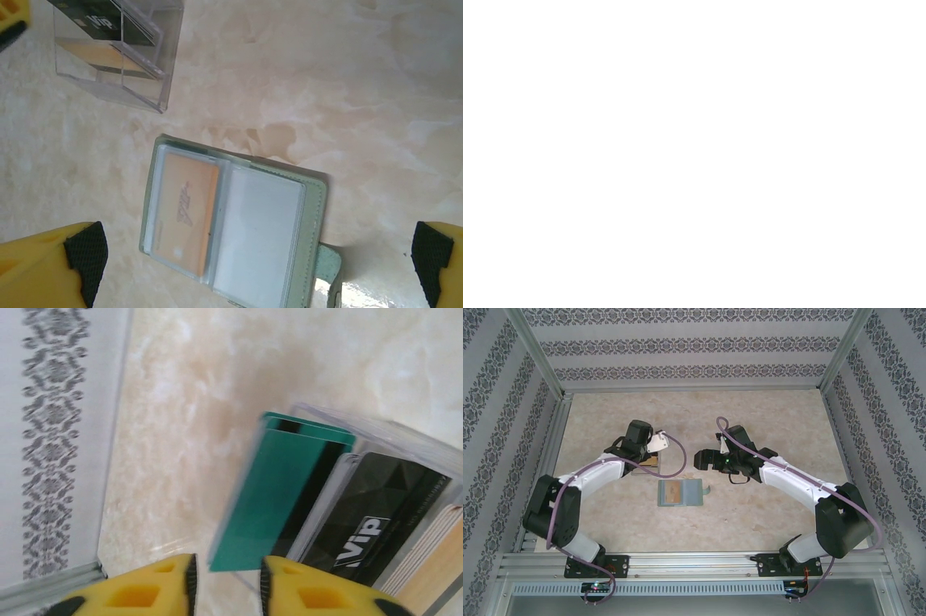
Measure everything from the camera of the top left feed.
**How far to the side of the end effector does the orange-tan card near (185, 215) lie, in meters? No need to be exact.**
0.06 to the left

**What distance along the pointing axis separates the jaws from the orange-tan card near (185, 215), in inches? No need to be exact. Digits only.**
5

